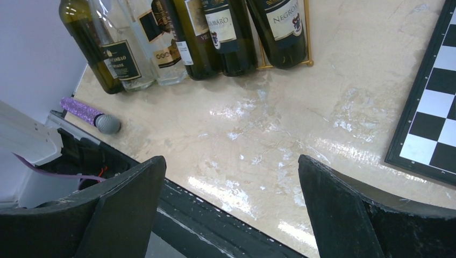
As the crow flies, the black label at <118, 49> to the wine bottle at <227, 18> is twenty-four centimetres.
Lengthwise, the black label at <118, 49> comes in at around eight centimetres.
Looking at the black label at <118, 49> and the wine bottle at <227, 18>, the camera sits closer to the wine bottle.
